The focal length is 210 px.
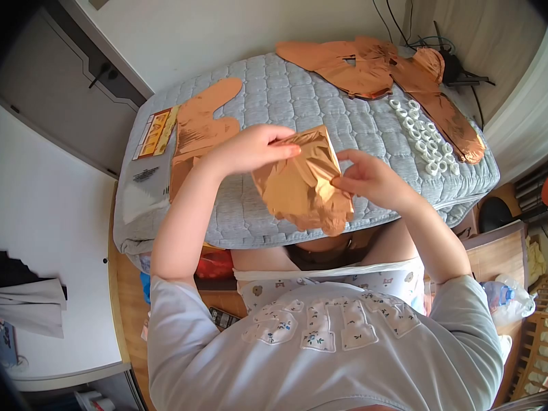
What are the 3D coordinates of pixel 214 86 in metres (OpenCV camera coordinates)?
(-0.198, -0.387, 0.585)

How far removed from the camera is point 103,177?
1589 mm

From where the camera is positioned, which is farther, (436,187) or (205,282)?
(205,282)

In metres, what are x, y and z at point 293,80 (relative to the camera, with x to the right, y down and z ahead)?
(0.050, -0.357, 0.522)

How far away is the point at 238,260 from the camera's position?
0.61 m

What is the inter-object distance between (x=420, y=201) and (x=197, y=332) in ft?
1.22

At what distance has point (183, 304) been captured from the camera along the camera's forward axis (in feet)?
0.87

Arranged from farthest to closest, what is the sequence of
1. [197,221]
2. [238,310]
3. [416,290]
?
[238,310]
[416,290]
[197,221]

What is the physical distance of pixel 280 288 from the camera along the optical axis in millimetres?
559

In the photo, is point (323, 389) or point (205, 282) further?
point (205, 282)

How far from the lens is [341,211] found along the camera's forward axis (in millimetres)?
322

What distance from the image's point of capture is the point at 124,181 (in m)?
0.55

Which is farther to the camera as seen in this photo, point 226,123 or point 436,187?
point 226,123

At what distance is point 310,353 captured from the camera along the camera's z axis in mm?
208

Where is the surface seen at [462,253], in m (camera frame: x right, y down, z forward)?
(0.342, 0.085, 0.260)

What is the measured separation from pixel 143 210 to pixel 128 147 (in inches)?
11.45

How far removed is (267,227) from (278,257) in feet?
0.64

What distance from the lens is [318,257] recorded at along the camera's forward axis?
1046mm

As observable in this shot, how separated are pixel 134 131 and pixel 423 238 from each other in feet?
2.94

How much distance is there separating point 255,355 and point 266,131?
0.30 m

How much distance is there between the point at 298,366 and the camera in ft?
0.62

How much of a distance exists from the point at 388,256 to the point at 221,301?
597 millimetres

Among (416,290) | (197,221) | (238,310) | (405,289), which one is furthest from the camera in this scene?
(238,310)
